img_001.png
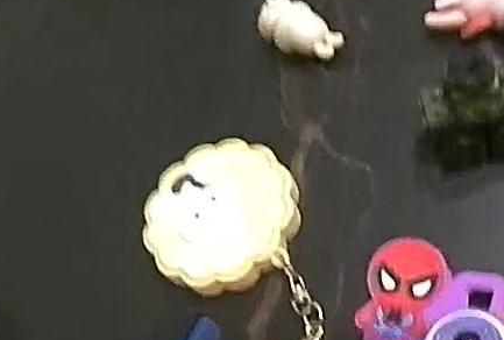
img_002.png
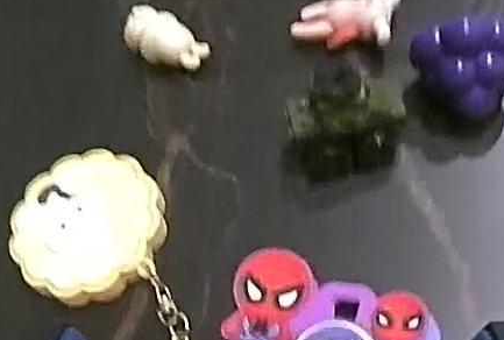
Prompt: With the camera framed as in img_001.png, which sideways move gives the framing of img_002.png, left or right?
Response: right

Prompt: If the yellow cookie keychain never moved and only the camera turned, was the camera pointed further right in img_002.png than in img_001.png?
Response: yes

